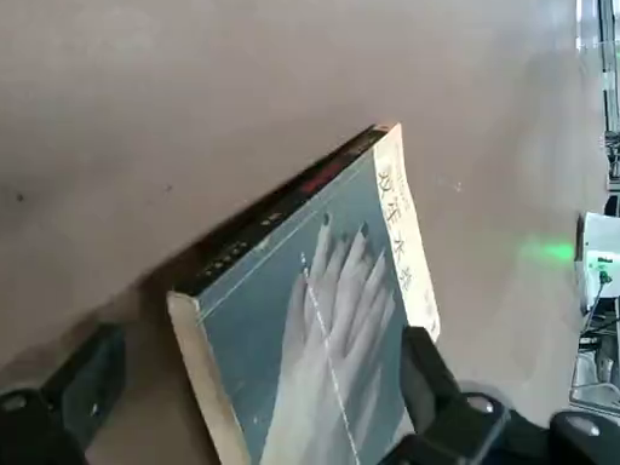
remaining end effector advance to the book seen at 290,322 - 36 mm
